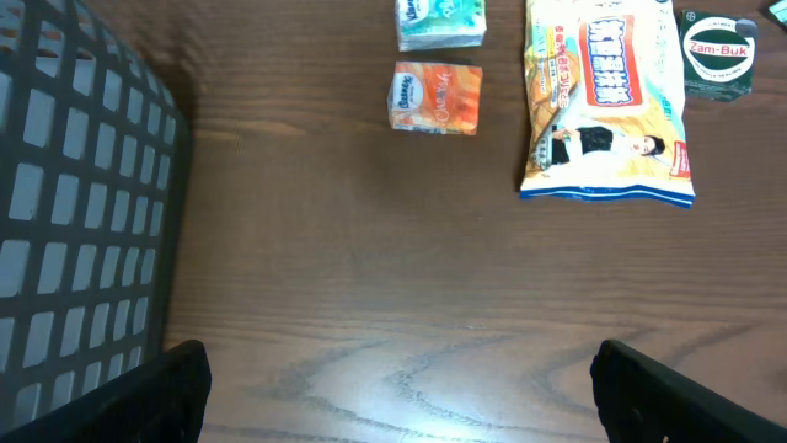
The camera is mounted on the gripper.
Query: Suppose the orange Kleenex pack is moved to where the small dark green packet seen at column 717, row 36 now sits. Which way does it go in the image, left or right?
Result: Right.
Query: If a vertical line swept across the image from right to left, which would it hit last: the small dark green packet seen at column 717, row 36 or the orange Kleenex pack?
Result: The orange Kleenex pack.
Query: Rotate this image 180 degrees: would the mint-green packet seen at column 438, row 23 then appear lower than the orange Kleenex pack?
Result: Yes.
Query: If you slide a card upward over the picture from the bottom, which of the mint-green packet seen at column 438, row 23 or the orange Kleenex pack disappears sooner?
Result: The orange Kleenex pack.
